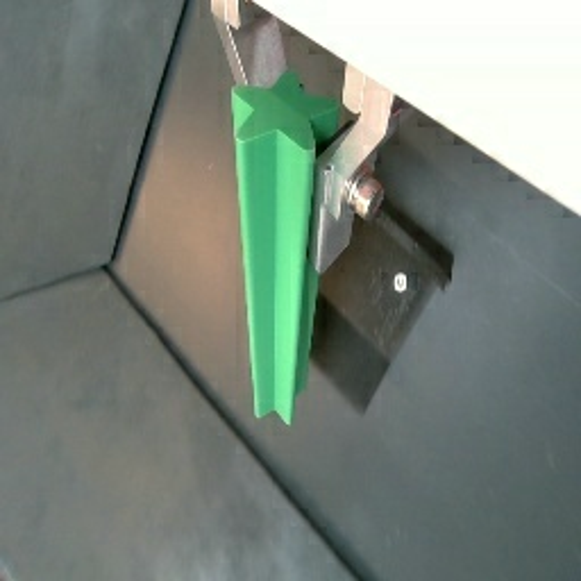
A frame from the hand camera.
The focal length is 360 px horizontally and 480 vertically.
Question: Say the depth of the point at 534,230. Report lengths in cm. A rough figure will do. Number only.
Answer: 23

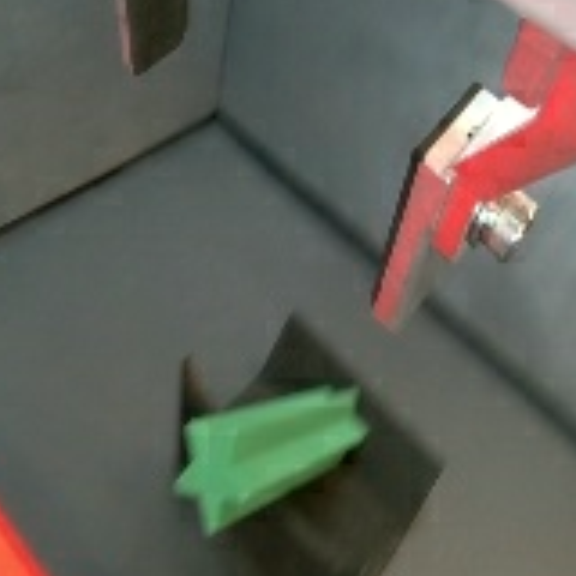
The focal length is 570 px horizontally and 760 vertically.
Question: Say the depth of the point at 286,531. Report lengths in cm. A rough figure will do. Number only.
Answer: 28

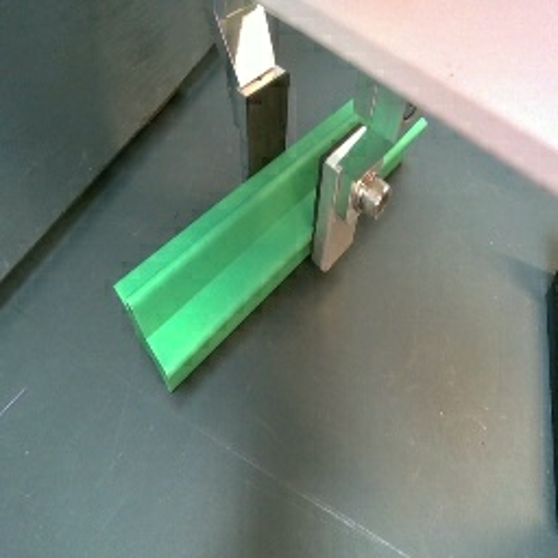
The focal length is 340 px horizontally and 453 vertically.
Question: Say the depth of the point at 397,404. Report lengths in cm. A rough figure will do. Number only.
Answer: 13

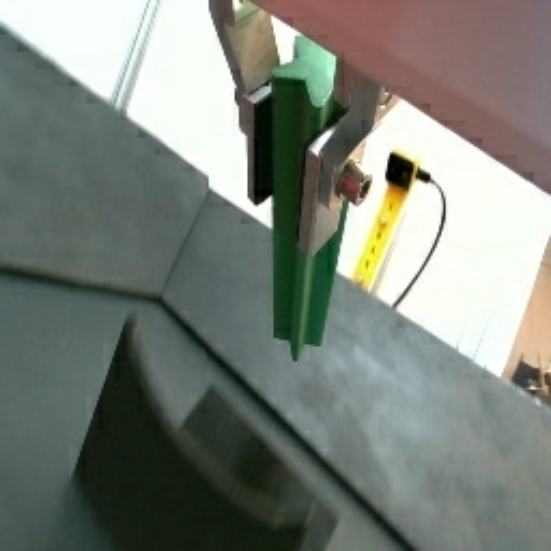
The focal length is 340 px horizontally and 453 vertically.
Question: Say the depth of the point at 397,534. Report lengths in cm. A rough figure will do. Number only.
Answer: 31

